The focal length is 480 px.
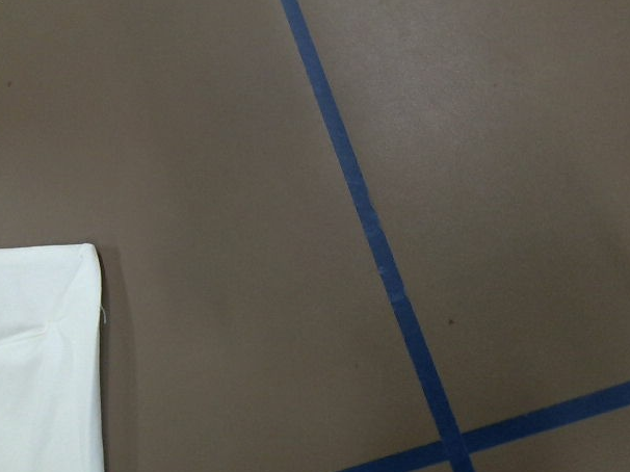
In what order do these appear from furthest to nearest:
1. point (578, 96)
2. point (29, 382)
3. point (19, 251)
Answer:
point (19, 251) > point (29, 382) > point (578, 96)

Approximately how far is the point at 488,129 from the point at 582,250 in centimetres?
7.9

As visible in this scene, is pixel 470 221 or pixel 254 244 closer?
pixel 470 221

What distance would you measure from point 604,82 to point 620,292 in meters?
0.11

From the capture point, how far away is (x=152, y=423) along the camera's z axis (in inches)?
11.17

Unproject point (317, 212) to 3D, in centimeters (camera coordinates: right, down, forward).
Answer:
(0.2, -1.4, 27.9)

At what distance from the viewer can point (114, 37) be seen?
1.120 ft

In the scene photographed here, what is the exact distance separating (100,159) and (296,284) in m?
0.17

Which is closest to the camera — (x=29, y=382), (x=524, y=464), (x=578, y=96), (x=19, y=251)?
(x=524, y=464)

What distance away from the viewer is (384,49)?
285 millimetres

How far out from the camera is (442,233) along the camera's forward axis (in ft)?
0.85

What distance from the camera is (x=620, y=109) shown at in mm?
244

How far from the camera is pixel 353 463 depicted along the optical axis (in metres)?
0.25

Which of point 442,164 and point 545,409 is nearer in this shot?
point 545,409

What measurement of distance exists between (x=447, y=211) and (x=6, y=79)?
0.34 meters

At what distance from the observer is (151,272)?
30.2cm

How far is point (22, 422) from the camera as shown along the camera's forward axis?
0.30 meters

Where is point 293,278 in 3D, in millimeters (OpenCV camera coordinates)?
(-12, 24, 276)

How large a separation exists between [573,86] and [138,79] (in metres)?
0.27

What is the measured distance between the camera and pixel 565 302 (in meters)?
0.24

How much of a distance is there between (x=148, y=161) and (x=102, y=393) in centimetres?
14.8

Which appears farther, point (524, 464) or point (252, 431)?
point (252, 431)

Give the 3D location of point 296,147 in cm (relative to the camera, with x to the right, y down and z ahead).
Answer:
(-1.1, -5.4, 29.0)
